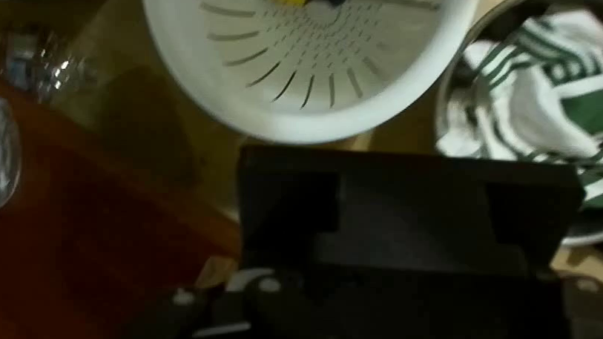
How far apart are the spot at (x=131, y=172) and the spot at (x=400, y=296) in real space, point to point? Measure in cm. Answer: 37.2 centimetres
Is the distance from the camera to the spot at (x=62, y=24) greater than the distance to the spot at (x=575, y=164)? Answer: Yes
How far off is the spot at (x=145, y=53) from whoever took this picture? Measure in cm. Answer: 60.3 centimetres
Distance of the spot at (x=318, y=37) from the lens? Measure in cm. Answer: 57.0 centimetres
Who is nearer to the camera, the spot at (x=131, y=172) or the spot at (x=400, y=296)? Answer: The spot at (x=400, y=296)
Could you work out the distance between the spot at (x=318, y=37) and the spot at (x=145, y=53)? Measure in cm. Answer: 19.2 centimetres
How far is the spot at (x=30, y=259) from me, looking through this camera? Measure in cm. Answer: 46.9 centimetres
